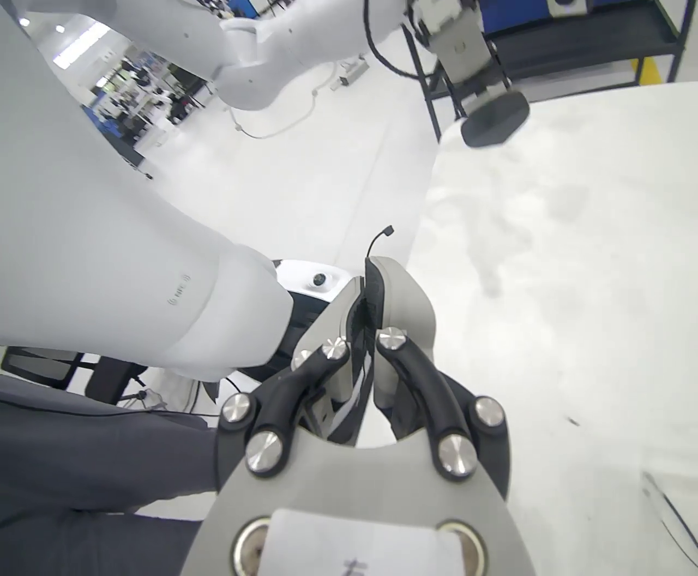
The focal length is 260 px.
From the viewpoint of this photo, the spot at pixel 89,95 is 300.1 centimetres away.
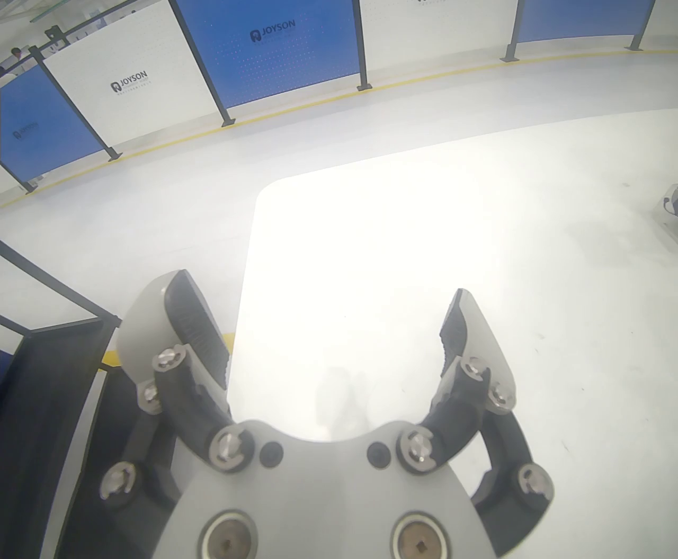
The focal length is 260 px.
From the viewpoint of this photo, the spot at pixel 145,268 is 159.7 centimetres away.
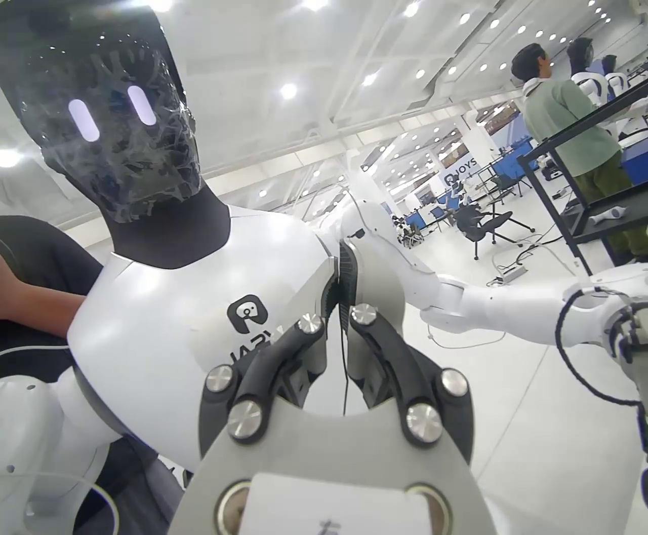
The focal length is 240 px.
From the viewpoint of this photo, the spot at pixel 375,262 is 10.9 centimetres away.
